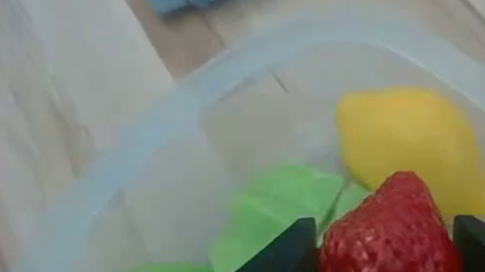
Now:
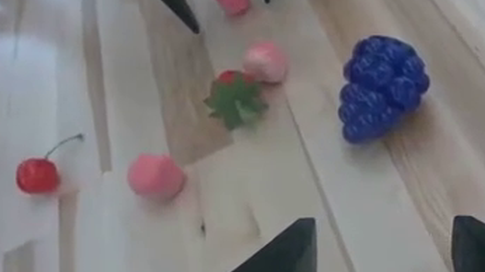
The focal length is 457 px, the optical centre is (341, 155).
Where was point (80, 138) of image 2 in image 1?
out of view
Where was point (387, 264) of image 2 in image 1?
out of view
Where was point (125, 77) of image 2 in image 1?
out of view
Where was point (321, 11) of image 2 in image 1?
out of view
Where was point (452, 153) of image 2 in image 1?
out of view
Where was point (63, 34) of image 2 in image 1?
out of view
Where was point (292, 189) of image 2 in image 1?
out of view
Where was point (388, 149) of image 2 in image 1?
out of view
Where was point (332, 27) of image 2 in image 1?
out of view
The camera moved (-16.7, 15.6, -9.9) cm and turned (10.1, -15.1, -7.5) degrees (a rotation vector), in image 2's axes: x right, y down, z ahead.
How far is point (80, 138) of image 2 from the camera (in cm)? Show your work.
Same point in image 1: out of view, so can't triangulate
Estimated depth ≈ 34.4 cm
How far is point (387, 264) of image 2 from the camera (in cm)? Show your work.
Same point in image 1: out of view, so can't triangulate
Estimated depth ≈ 24.0 cm
